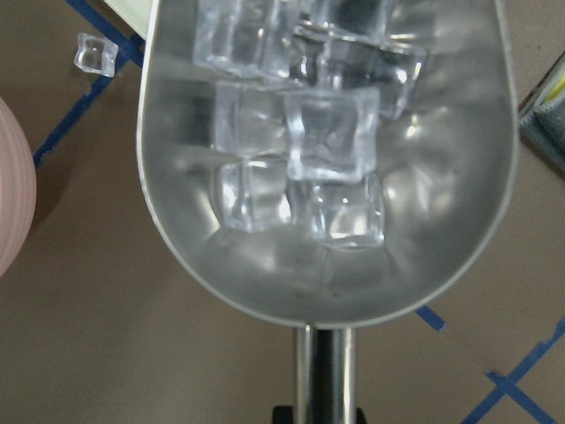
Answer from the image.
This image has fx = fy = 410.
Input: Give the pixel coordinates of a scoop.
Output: (318, 296)
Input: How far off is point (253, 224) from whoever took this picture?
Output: ~10.9 cm.
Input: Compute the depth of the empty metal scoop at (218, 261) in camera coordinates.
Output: The camera can't see the empty metal scoop from here.
